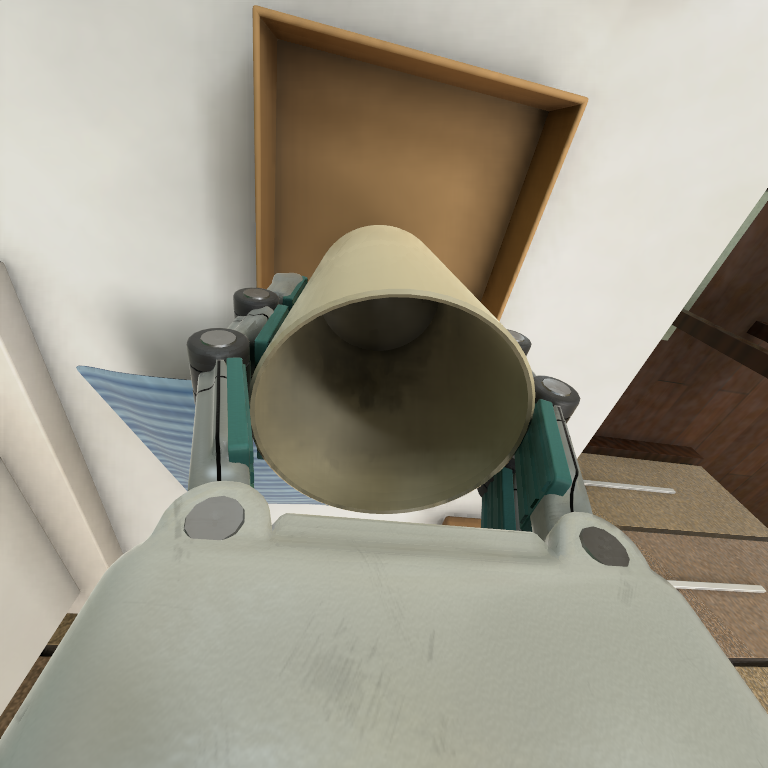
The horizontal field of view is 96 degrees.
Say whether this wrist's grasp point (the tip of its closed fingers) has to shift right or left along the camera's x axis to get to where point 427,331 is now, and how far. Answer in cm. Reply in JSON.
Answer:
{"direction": "right", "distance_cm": 2.6}

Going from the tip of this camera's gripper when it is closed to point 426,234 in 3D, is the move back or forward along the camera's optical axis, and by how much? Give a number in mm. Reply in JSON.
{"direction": "forward", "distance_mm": 70}

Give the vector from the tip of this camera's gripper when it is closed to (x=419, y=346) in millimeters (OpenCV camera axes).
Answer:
(21, -8, 34)

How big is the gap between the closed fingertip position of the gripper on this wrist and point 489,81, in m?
0.135

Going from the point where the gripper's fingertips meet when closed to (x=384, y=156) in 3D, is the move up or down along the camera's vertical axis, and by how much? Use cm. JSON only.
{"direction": "up", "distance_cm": 11.7}

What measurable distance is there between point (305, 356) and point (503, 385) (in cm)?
7.9

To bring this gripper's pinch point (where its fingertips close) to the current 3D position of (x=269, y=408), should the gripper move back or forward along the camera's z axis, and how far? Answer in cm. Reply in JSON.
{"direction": "back", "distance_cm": 4.8}

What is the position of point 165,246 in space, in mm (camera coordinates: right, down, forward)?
(-140, -88, 219)

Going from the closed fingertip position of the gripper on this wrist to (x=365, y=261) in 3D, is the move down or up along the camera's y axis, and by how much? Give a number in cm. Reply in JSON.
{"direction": "up", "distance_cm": 2.3}

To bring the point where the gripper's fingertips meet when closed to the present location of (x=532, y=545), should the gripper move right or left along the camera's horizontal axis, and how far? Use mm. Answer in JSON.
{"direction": "right", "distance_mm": 28}

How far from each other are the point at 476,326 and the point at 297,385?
6.9 centimetres

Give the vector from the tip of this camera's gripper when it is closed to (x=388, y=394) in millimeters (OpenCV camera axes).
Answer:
(5, 17, 14)

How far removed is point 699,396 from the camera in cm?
127.8

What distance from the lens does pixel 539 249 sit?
0.231 m

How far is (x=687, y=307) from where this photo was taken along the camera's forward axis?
1.060 metres

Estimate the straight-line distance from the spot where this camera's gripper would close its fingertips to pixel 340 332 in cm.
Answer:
4.6

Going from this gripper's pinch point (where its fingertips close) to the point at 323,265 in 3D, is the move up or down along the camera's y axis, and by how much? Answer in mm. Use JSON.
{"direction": "up", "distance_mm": 30}

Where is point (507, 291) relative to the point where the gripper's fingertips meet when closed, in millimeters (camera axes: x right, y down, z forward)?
(77, -44, 59)

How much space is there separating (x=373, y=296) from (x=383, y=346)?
12.1 cm

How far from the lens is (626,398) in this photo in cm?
126.7
